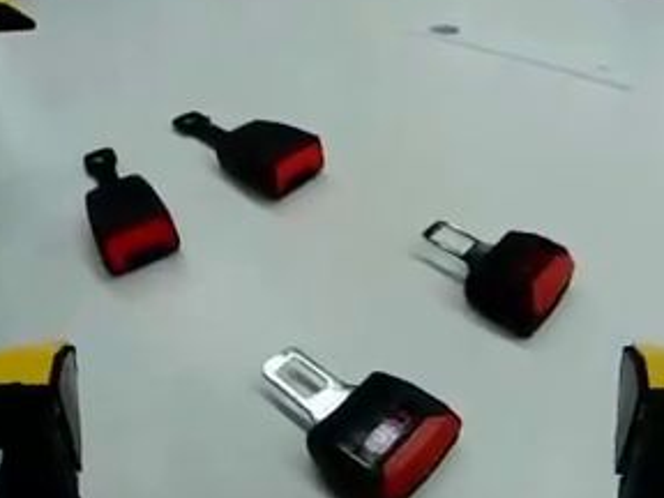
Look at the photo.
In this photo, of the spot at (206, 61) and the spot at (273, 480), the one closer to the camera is the spot at (273, 480).
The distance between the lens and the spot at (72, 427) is nine centimetres.
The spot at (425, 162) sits thirty-six centimetres from the camera.
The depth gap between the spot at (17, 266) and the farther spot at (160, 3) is forty-eight centimetres.
